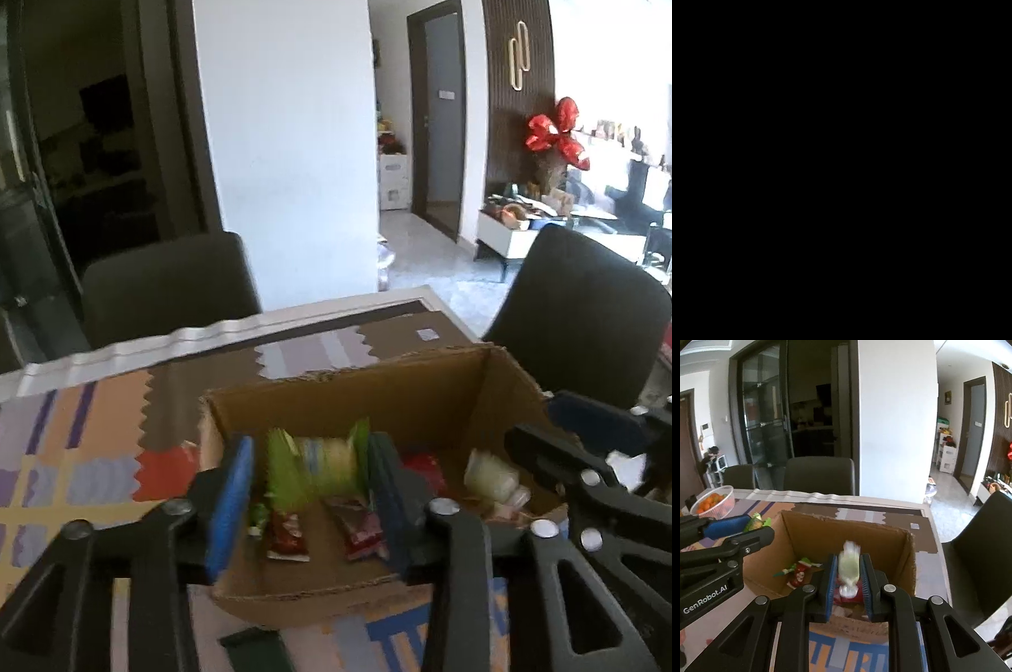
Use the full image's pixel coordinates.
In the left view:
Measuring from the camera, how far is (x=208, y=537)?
6.7cm

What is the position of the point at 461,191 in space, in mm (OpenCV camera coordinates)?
(989, -1127, 2415)

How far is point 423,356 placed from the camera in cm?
25.4

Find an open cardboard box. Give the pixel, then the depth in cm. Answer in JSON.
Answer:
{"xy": [432, 388], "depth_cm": 27.0}

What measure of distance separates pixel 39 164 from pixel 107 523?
1417 millimetres

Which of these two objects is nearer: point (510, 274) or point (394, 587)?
point (394, 587)

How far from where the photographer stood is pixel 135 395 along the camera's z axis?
0.43m

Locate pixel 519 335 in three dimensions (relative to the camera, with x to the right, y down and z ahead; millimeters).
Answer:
(425, -5, 724)

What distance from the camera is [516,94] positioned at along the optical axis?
1708 millimetres

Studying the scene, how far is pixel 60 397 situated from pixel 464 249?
2.75 meters

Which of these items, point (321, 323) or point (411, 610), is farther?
point (321, 323)

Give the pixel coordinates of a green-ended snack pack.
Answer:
(322, 461)

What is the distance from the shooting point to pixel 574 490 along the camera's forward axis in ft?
0.29

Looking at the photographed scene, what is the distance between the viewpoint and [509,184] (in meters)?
2.13

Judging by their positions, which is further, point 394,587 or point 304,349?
point 304,349

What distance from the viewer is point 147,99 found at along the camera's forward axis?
98.8 cm

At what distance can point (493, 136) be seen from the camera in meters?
1.92

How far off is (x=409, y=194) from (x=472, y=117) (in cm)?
137.7

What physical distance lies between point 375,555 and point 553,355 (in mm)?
604
